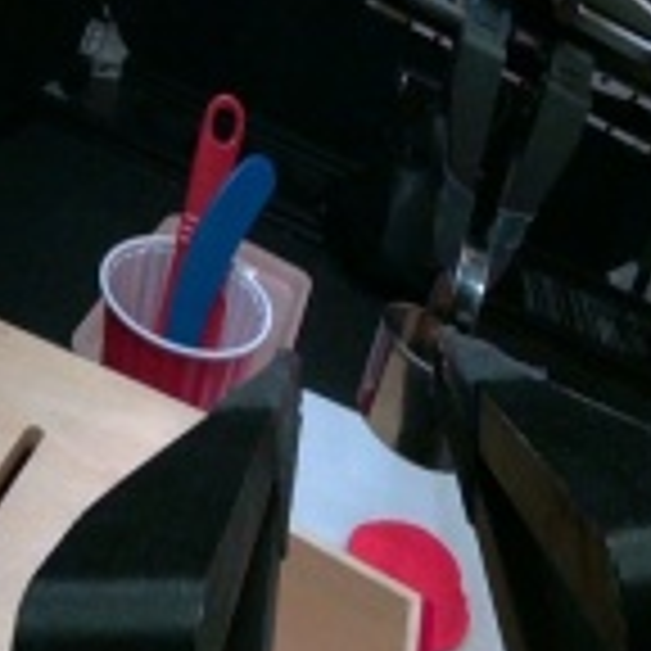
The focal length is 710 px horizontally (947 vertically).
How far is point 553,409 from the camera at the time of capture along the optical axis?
0.10m

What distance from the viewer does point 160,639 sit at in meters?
0.07

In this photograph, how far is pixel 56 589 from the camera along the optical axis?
0.08 metres

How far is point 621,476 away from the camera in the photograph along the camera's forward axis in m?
0.08

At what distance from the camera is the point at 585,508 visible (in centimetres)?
7.9

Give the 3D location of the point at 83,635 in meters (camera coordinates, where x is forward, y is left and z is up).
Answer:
(0.073, 0.024, -0.023)

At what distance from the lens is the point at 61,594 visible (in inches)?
2.95

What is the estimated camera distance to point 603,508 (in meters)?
0.08

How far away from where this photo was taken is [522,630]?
0.11 metres

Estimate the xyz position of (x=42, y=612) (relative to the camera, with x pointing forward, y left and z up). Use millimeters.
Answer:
(74, 29, -22)

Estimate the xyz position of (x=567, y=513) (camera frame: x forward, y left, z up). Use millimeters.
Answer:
(83, -28, -16)

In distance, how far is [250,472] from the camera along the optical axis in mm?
98
